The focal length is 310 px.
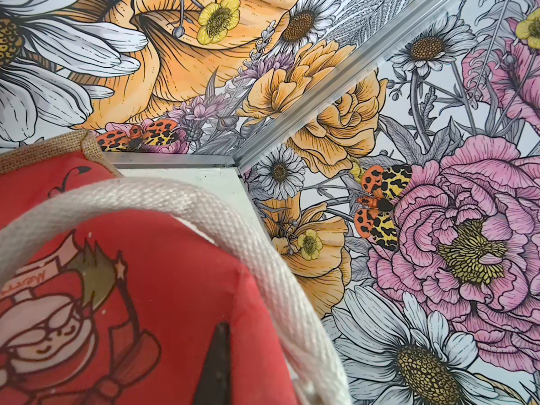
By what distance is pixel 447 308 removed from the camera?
0.607 meters

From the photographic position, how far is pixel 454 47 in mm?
550

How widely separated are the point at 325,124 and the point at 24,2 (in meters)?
0.555

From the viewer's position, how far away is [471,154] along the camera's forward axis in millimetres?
561

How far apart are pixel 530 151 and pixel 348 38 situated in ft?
1.084

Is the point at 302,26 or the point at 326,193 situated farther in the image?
the point at 326,193

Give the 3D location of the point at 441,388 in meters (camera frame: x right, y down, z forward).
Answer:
(0.300, 0.306, 0.625)

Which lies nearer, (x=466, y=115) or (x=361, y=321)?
(x=466, y=115)

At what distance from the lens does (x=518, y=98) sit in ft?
1.711

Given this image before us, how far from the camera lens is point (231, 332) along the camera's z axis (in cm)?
9.4

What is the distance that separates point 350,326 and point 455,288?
0.211 metres

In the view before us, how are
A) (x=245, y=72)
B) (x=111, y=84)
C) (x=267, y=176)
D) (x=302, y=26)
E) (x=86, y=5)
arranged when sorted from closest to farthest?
(x=86, y=5) → (x=111, y=84) → (x=302, y=26) → (x=245, y=72) → (x=267, y=176)

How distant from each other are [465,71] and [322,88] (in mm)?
241

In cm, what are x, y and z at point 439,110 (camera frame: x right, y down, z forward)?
(29.9, -15.6, 57.4)

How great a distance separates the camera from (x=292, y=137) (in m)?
0.711

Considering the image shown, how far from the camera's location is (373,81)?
617 millimetres

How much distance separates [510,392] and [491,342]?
7.2 centimetres

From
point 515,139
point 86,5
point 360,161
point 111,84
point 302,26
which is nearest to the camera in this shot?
point 86,5

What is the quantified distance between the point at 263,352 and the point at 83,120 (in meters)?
0.403

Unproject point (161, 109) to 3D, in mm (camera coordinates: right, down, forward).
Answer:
(-166, -133, 439)

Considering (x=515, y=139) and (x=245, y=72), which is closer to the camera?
(x=245, y=72)

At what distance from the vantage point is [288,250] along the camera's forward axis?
2.445 feet

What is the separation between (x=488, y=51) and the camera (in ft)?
1.739
